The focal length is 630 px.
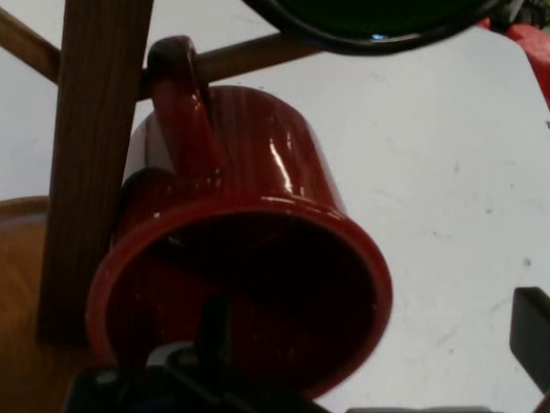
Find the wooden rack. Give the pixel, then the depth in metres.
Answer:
[94,147], 0.197 metres

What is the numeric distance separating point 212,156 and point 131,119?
28mm

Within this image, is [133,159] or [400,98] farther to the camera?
[400,98]

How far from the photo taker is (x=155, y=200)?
0.624 ft

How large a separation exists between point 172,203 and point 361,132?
13.08 inches

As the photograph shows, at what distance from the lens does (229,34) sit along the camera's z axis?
1.843 ft

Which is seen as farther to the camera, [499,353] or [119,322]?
[499,353]

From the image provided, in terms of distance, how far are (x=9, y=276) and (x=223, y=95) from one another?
5.16 inches

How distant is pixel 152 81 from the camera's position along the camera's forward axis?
191mm

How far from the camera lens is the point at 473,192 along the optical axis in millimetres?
473

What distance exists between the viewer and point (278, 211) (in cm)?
18.4

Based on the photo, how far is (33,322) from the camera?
26.6 centimetres

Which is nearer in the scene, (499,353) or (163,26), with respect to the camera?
(499,353)

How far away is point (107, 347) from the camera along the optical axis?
210 millimetres

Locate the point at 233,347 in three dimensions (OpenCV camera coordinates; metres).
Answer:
(-0.017, 0.056, 0.255)

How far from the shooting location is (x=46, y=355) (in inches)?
10.08

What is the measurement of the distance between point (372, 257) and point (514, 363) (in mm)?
197

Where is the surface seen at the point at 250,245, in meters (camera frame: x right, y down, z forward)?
(-0.011, 0.018, 0.294)
